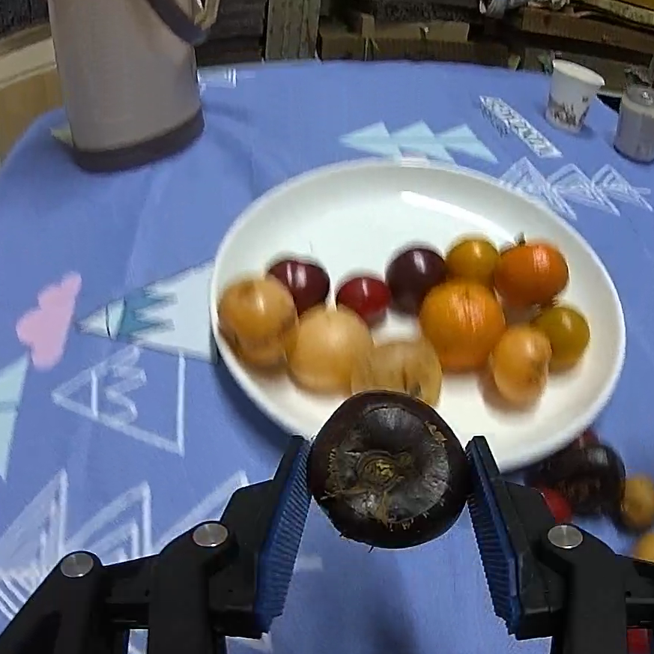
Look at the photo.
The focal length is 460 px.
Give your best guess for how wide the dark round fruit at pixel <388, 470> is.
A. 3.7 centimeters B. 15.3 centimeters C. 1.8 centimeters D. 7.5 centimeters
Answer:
A. 3.7 centimeters
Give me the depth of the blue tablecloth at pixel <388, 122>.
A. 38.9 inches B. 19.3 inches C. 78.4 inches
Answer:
B. 19.3 inches
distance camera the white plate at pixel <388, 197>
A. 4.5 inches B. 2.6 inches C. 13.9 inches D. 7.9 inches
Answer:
C. 13.9 inches
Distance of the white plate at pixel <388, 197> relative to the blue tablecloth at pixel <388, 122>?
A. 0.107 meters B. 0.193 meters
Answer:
B. 0.193 meters
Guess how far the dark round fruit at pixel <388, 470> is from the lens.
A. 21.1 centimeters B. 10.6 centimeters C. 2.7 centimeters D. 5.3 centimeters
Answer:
B. 10.6 centimeters
